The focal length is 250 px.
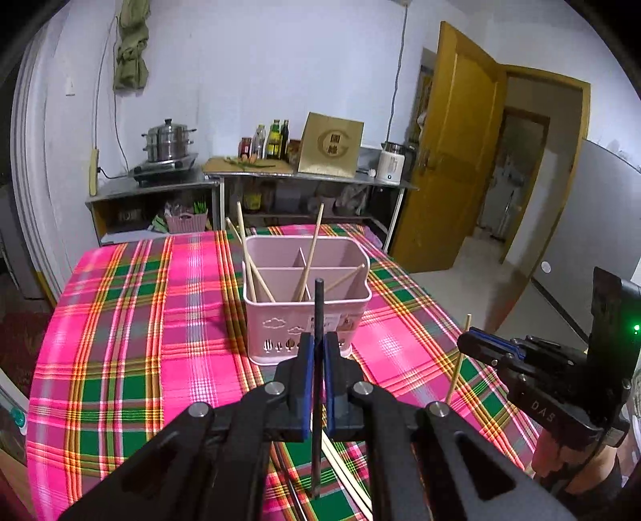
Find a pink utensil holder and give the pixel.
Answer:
(307,299)

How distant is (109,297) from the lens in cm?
33.8

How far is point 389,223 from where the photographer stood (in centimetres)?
151.2

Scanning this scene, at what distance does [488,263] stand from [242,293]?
2938mm

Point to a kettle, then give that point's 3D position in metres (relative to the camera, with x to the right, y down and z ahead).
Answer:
(391, 162), at (0.408, -0.618, 1.213)

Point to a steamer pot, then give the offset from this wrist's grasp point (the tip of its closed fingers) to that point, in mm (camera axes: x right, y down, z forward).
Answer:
(168, 140), offset (-730, -699, 791)

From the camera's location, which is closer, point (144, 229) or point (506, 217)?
point (144, 229)

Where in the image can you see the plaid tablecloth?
[132,341]

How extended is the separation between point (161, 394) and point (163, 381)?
1.9 centimetres

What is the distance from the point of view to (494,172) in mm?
2580

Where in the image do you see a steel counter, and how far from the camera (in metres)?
[313, 176], 1.122 metres

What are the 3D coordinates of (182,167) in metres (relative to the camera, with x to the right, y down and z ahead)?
(-0.620, -0.499, 0.937)

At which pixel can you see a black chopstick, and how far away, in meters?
[319, 321], 0.125 meters

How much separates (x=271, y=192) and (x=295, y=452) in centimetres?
144.3

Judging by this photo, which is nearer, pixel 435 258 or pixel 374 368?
pixel 374 368

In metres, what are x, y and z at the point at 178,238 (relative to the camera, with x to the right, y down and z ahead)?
(-0.338, -0.090, 0.532)

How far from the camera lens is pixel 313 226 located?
2.248 ft

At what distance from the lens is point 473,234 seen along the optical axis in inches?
122.36

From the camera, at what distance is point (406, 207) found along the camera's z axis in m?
1.481

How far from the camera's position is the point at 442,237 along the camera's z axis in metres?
1.787

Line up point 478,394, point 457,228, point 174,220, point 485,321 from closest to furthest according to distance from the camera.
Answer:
point 478,394 < point 174,220 < point 485,321 < point 457,228

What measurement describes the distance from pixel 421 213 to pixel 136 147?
1.938m

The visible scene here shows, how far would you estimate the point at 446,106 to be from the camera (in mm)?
1115
